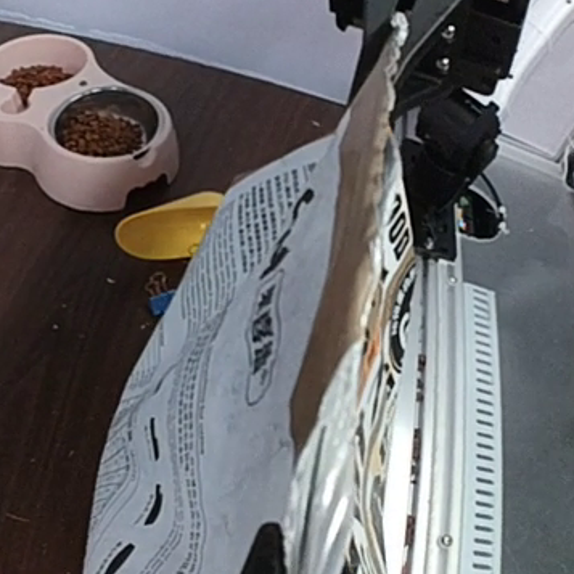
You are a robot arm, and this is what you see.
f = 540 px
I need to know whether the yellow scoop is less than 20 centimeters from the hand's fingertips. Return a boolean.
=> False
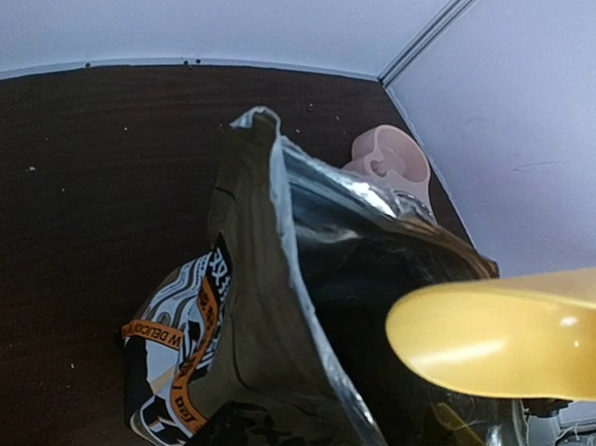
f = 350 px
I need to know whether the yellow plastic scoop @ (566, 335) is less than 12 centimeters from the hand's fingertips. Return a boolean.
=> True
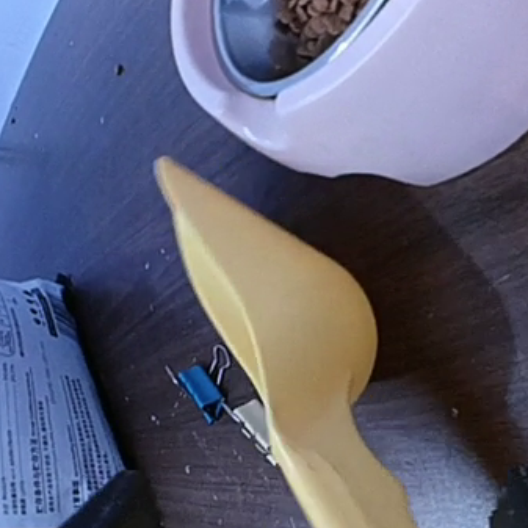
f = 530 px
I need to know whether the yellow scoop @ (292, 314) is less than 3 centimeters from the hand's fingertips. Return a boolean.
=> False
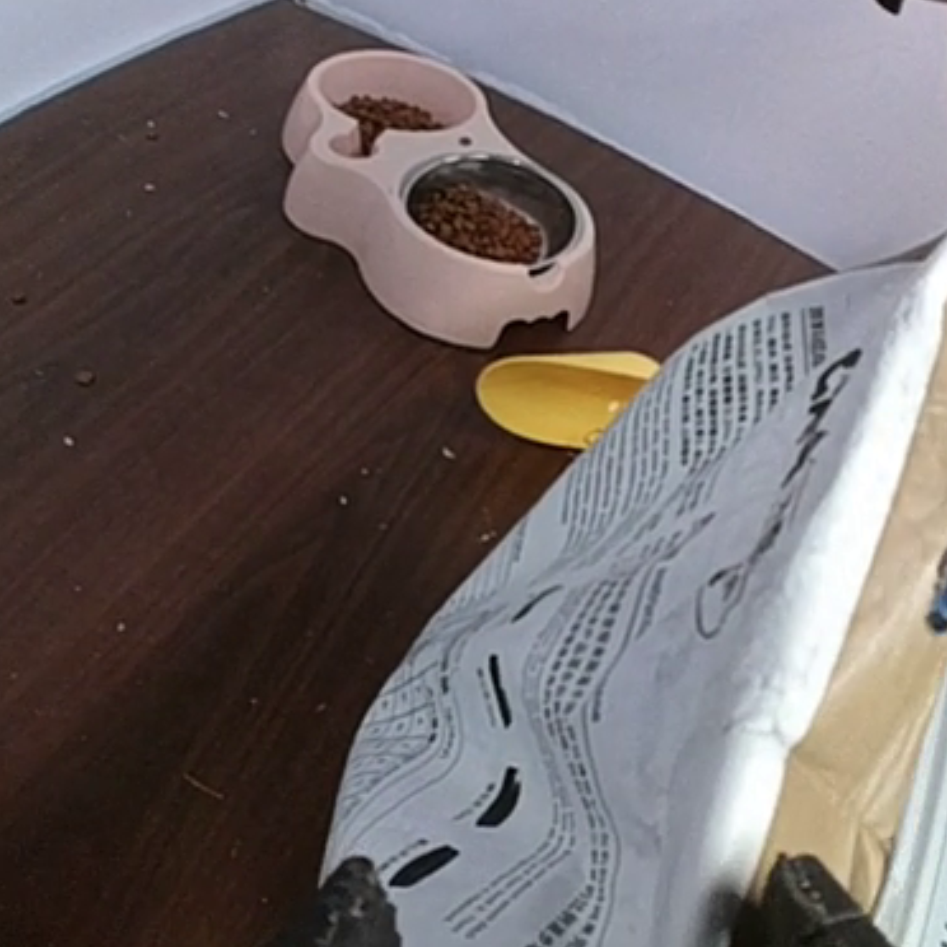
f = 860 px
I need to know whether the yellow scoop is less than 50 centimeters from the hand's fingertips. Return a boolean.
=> True
